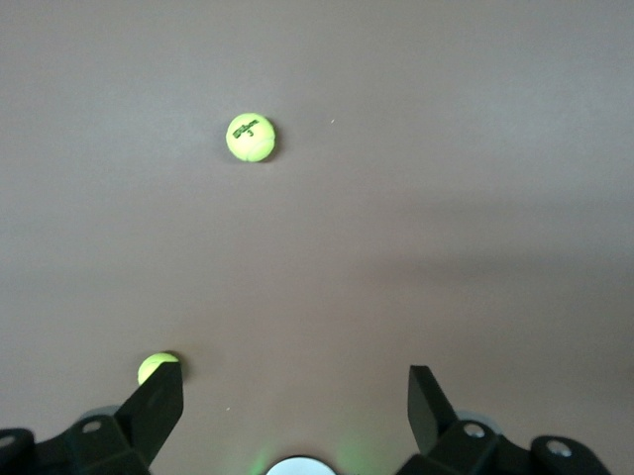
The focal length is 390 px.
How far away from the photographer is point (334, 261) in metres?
0.627

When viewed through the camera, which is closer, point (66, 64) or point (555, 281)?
point (66, 64)

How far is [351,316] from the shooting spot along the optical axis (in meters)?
0.645

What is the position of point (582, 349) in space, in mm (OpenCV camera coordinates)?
(449, 185, 649)

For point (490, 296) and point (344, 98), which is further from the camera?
point (490, 296)

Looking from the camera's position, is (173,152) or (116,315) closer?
(173,152)

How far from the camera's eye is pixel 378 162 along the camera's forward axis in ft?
1.946

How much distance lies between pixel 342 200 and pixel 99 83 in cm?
41.0

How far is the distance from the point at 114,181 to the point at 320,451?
59.1 cm

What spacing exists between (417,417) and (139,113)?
0.604m

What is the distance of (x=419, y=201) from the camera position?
0.604 meters

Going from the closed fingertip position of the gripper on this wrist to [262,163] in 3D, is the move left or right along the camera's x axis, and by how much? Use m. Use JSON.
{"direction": "left", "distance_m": 0.080}

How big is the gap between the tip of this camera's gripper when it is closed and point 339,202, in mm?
461

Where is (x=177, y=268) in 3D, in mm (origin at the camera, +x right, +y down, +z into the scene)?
(-236, 45, 635)

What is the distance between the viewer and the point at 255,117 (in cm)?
53.7

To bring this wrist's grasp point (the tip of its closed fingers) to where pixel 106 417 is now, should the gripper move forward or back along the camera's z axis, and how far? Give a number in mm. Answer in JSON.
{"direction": "back", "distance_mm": 56}

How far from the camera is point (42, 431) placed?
2.314ft

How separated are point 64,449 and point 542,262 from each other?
67.4cm

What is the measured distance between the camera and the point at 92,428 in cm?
10.3

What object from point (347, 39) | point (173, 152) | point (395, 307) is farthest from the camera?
point (395, 307)

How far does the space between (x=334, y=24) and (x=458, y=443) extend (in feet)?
1.919

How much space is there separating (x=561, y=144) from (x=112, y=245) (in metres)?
0.729

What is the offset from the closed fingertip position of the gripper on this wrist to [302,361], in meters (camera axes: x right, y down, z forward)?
(-0.020, 0.146, 0.501)

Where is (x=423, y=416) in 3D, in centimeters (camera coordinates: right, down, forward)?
(3.5, 5.9, 12.9)

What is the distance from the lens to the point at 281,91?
22.60 inches

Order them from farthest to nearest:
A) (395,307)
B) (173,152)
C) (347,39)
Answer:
(395,307) > (173,152) > (347,39)

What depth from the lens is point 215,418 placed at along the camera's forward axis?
0.692m
